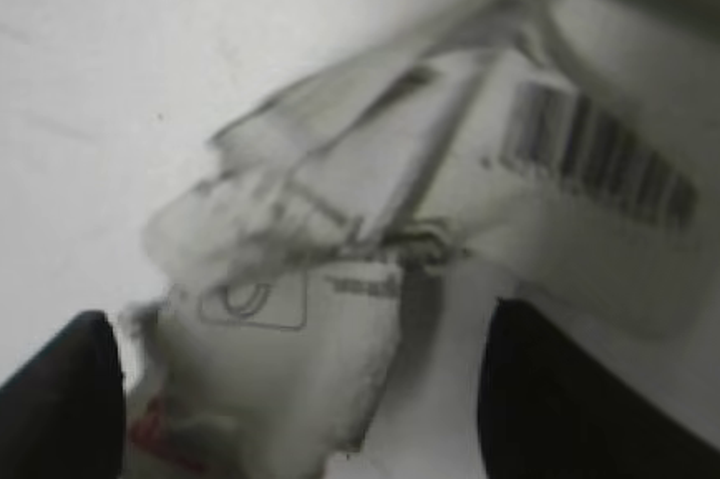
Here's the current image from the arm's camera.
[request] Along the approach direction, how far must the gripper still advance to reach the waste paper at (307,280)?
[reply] 0.009 m.
